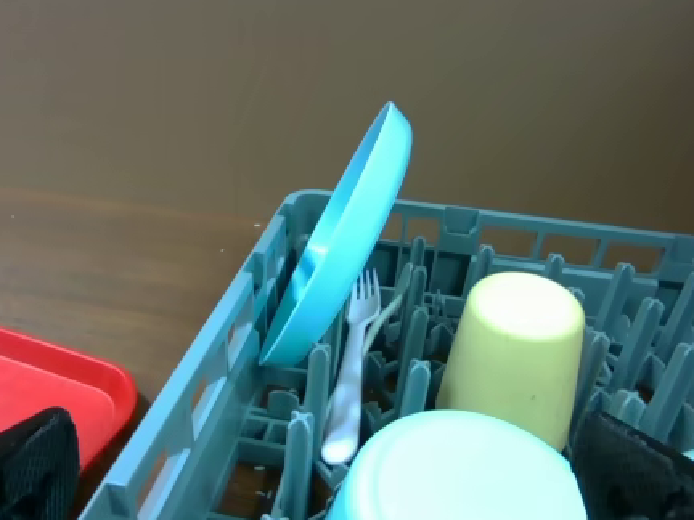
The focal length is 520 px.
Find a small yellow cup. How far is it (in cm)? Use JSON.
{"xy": [514, 357], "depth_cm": 24.8}
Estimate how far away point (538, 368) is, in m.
0.246
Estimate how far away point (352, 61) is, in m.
0.549
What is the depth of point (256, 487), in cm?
29.8
